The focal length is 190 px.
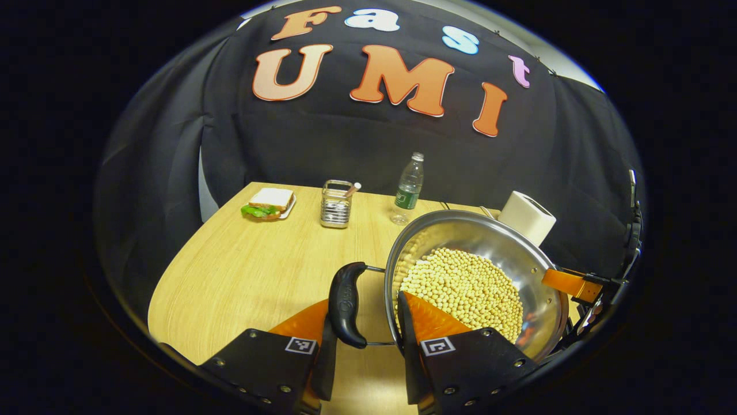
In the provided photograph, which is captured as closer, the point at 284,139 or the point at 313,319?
the point at 313,319

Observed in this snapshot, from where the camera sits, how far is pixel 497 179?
0.799 meters

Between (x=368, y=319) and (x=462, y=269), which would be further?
(x=368, y=319)

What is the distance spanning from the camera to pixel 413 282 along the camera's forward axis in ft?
0.609

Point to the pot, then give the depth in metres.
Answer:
(478, 276), 0.206 metres

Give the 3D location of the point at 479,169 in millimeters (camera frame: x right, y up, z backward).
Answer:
(544, 233, -763)

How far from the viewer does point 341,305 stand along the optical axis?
0.345ft

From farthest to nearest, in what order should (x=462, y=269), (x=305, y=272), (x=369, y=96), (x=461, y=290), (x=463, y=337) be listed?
(x=369, y=96) > (x=305, y=272) > (x=462, y=269) > (x=461, y=290) > (x=463, y=337)

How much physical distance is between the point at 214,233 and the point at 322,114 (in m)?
0.578

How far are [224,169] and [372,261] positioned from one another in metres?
0.811

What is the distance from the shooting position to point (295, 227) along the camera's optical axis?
44.3cm

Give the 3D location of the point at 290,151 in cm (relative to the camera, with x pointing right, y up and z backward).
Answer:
(-31.8, 27.6, -66.5)

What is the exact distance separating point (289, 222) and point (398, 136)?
0.534m

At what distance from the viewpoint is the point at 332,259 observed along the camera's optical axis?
37.1 cm

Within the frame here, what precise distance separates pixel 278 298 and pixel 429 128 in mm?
786

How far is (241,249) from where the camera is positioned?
0.329 meters

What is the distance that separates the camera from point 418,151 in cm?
70.7

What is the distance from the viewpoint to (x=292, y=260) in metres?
0.345
